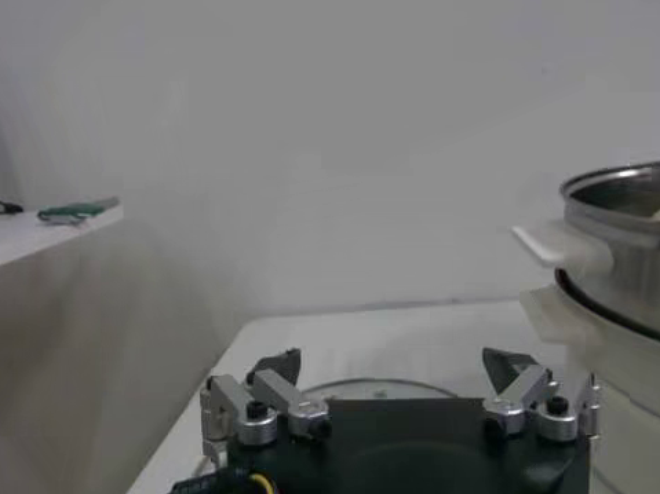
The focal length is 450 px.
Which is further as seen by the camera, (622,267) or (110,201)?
(110,201)

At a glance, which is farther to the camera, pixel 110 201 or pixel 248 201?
pixel 248 201

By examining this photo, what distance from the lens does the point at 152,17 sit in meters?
0.633

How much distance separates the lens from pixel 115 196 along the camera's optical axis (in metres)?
0.715

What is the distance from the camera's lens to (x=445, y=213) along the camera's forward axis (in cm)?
65.7

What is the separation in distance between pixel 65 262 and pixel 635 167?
0.802 meters

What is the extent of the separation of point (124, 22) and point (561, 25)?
0.585 metres

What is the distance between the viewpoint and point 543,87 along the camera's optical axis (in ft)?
1.926

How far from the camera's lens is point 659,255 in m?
0.243

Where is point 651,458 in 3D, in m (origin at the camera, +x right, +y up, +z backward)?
(0.212, -0.140, -0.278)

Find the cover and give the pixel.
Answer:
[379, 390]

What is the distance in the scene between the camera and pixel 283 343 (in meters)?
0.640

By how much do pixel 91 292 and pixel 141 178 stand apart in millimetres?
216

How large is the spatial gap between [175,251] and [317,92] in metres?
0.328

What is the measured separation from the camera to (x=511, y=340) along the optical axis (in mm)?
557

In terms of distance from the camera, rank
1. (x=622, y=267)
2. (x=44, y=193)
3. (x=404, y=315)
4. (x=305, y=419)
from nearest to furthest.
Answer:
(x=305, y=419), (x=622, y=267), (x=404, y=315), (x=44, y=193)

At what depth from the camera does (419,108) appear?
2.028ft

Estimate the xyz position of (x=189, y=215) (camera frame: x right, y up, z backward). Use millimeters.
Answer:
(-212, 48, -709)
